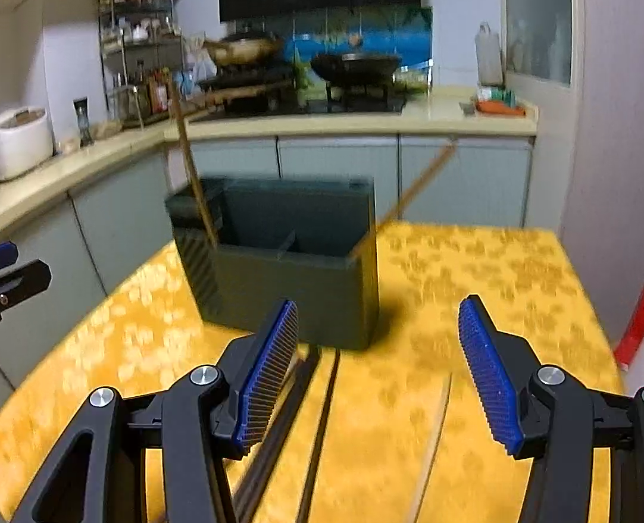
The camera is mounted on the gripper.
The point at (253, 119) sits 41.8 inches from the camera.
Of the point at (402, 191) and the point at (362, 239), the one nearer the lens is the point at (362, 239).
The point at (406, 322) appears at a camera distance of 16.0 inches.
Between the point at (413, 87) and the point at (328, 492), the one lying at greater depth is the point at (413, 87).
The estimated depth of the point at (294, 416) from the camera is 12.2 inches.
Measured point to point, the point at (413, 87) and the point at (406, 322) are 49.5 inches apart.
